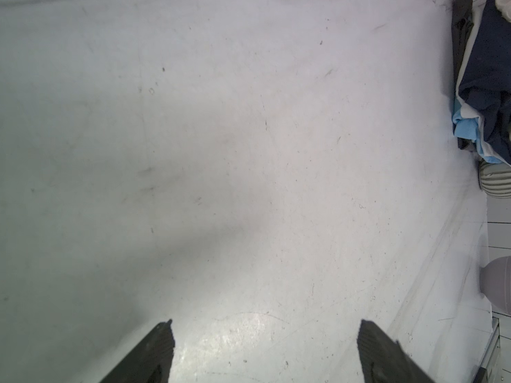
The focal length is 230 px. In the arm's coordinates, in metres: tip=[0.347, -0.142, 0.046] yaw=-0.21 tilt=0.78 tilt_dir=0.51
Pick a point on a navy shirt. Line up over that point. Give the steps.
Navy shirt: pixel (495, 72)
Going straight down, the gripper lands at: (214, 303)
Offset right in the picture ≈ 0.385 m
Offset up in the picture ≈ 0.217 m
Picture right, in the arm's axes = (cos(yaw), sin(yaw)) = (cos(-0.21), sin(-0.21)) = (0.978, -0.208)
Picture up, in the arm's axes = (-sin(yaw), cos(yaw)) = (0.208, 0.978)
Move = offset right · picture right + offset up · picture up = 0.385 · (0.978, -0.208) + 0.217 · (0.208, 0.978) = (0.422, 0.132) m
Goal = tip + move = (0.347, -0.142) + (0.422, 0.132) = (0.769, -0.010) m
Distance to move = √(0.422² + 0.132²) = 0.442 m
Lined up before moving (within 0.02 m)? 0.442 ≥ 0.02, so no
